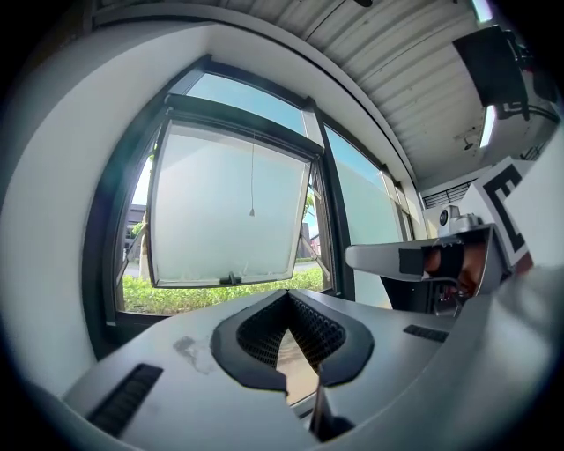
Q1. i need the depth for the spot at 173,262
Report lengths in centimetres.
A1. ~52.8 cm

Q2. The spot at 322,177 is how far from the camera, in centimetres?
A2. ~70.9 cm

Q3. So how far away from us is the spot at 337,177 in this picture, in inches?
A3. ~28.3 in

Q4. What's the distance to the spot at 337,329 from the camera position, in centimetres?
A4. ~5.4 cm

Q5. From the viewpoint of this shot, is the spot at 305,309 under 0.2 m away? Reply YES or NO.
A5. YES

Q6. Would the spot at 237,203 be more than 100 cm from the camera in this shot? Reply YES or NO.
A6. NO

